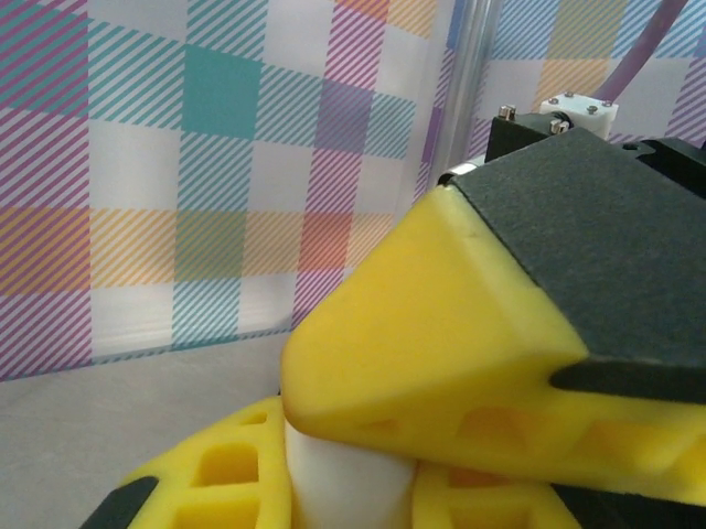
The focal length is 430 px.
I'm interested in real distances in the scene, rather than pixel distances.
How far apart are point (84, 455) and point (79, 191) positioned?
248 millimetres

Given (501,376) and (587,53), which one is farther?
(587,53)

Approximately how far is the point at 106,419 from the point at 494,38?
28.19 inches

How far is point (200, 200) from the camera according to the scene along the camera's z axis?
1.658 feet

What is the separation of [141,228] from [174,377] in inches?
6.57

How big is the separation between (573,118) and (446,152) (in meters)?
0.59

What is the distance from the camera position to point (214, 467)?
6.6 centimetres

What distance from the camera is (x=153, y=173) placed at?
465mm

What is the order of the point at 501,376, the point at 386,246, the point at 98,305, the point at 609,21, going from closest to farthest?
the point at 501,376 → the point at 386,246 → the point at 98,305 → the point at 609,21

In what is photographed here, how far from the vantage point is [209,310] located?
0.56 m

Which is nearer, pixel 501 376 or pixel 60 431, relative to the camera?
pixel 501 376

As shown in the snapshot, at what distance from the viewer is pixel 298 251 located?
24.35 inches

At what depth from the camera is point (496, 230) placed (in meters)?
0.06

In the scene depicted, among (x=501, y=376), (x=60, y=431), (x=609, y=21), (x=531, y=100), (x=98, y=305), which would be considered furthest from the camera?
(x=531, y=100)

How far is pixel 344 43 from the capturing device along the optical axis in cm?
55.7

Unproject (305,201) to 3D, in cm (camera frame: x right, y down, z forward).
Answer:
(-5.8, -8.9, 59.8)

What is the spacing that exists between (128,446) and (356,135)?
1.538 ft

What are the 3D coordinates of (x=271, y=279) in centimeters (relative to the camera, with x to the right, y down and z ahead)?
(-10.4, 1.9, 60.4)

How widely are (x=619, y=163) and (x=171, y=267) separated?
50.9 cm

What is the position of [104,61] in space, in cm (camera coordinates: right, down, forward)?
(-23.0, -19.4, 40.6)

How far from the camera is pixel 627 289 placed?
45 millimetres

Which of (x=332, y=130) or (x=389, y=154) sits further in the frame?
(x=389, y=154)

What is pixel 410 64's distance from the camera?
0.64 meters
